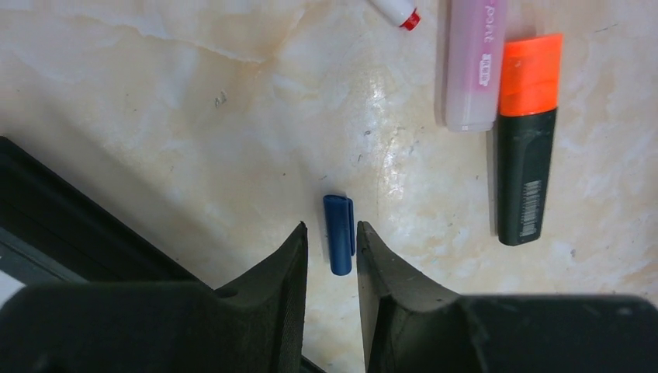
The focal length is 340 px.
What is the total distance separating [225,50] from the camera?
5.26 inches

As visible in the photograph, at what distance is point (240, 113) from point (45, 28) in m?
0.07

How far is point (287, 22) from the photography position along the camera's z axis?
135 millimetres

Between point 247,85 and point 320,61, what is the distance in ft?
0.11

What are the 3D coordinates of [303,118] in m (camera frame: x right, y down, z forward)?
(-0.014, -0.030, 0.148)

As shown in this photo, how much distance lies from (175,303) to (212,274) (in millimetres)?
143

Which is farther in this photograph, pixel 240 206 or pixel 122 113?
pixel 240 206

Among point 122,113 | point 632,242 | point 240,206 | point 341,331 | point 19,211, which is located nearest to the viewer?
point 19,211

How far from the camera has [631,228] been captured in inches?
8.33

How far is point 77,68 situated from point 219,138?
0.187 feet

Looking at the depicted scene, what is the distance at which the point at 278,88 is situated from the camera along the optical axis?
142 millimetres

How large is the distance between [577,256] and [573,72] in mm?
116

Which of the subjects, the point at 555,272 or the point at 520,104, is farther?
the point at 555,272

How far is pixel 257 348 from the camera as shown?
0.06 m

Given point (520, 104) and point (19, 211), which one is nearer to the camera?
point (19, 211)

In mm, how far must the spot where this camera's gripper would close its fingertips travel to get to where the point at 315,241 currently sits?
25

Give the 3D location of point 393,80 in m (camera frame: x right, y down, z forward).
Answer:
(0.027, -0.048, 0.151)

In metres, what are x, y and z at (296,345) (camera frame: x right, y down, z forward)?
(-0.011, 0.044, 0.092)

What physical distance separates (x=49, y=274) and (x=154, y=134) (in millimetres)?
62

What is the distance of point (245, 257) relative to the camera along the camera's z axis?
16.6 cm

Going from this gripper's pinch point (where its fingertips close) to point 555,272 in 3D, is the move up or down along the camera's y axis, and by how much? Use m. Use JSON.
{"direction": "down", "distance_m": 0.035}

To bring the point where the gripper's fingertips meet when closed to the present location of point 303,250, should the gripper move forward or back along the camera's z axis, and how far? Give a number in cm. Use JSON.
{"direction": "back", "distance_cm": 3.3}

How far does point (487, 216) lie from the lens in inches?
7.33

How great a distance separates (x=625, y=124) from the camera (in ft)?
0.60

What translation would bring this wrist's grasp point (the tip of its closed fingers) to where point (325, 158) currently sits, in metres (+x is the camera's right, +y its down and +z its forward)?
(-0.004, -0.032, 0.007)

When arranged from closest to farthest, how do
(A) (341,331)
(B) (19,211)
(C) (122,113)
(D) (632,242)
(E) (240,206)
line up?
(B) (19,211) → (C) (122,113) → (E) (240,206) → (A) (341,331) → (D) (632,242)

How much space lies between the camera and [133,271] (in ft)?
0.44
